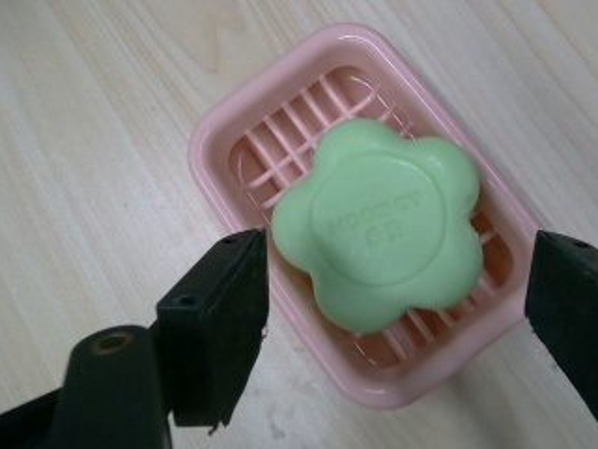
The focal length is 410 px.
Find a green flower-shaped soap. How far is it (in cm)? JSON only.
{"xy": [380, 223], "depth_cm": 11.5}
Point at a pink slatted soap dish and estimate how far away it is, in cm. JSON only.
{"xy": [215, 141], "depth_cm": 14.7}
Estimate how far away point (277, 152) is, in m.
0.161
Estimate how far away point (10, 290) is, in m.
0.179
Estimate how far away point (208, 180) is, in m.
0.143
